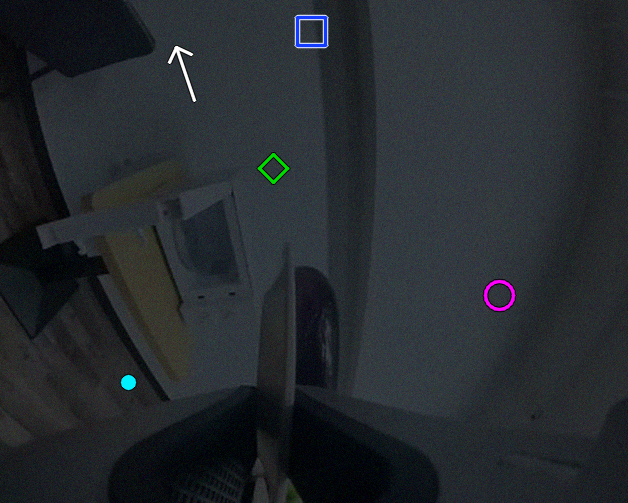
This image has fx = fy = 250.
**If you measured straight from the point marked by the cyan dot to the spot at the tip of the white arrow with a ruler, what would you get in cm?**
188.8

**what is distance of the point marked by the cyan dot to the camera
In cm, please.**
126.6

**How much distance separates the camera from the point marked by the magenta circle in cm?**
141.6

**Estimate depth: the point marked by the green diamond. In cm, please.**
103.4

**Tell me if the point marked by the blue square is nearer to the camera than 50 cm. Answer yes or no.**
no

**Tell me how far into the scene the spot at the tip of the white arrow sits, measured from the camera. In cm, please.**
74.0

